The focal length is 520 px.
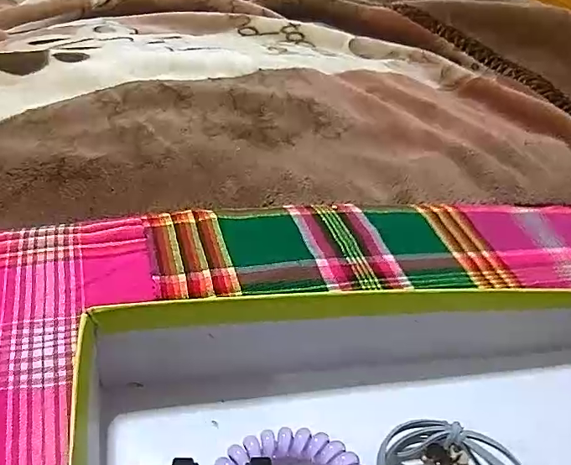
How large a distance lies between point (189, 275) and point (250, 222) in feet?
0.16

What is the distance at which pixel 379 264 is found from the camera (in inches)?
9.16

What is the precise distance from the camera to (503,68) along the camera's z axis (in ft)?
2.46

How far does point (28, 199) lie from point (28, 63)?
271 mm

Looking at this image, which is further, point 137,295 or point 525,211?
point 525,211

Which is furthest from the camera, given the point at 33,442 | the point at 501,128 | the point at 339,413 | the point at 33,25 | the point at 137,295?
the point at 33,25

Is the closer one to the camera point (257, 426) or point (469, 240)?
point (257, 426)

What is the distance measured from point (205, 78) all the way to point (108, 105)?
12.2cm

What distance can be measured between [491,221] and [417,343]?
145 millimetres

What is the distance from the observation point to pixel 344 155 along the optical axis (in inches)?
18.35

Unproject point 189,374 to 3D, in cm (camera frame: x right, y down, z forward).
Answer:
(-3.0, 4.4, 15.5)

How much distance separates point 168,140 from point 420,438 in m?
0.34

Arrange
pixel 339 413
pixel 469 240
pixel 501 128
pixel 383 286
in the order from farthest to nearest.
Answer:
pixel 501 128 > pixel 469 240 > pixel 383 286 > pixel 339 413

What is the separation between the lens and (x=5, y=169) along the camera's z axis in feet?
1.18

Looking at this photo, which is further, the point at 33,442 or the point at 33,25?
the point at 33,25

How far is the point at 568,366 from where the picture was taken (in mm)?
199

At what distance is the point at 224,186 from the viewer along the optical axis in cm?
38.7

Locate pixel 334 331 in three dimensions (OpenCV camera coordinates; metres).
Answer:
(0.016, 0.032, 0.165)

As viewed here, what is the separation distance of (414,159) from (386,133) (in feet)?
0.18

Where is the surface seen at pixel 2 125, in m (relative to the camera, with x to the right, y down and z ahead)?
(-0.252, -0.109, 0.415)

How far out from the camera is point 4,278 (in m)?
0.19

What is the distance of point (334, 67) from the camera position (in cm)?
66.1

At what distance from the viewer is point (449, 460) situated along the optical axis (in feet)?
0.48
